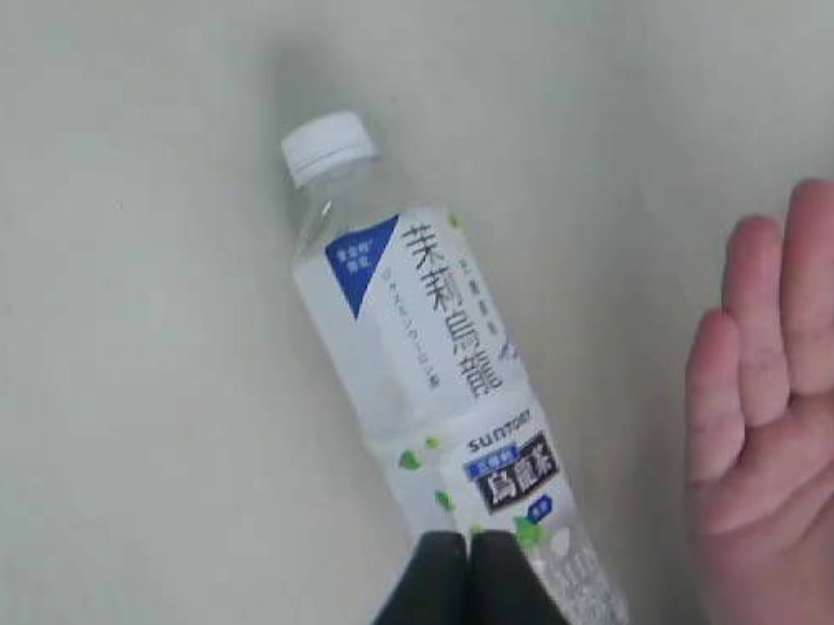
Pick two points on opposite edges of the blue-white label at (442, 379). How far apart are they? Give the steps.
True span ≈ 5.8 cm
Edges: (361, 416), (514, 348)
Apparent span = √((514 - 361)² + (416 - 348)²) = 167 px
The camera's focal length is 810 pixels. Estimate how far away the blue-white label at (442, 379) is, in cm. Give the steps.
Depth = focal length × true span / apparent span = 810 × 5.8 / 167 = 28.1 cm
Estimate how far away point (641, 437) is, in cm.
35.8
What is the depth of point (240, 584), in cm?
32.9
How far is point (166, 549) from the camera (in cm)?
32.2
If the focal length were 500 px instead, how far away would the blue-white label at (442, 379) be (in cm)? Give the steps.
Depth = focal length × true span / apparent span = 500 × 5.8 / 167 = 17.4 cm
